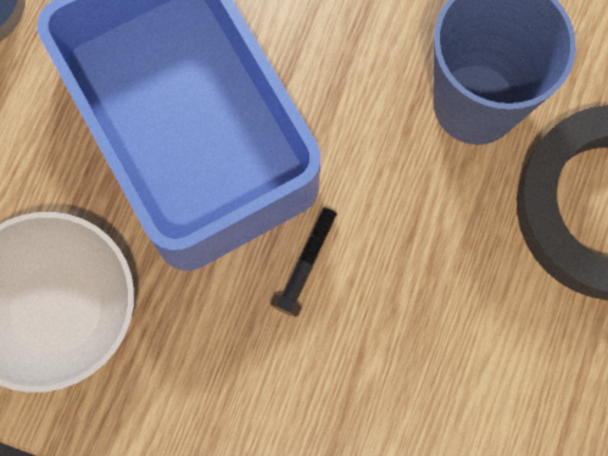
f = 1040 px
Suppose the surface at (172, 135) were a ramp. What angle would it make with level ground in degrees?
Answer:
0°
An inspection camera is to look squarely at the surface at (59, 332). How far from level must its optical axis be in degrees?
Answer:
90°
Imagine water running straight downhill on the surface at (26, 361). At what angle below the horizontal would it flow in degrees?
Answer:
45°
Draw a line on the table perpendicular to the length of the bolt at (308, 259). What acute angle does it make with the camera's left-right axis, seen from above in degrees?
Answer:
25°
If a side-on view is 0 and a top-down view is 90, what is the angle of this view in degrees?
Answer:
77°
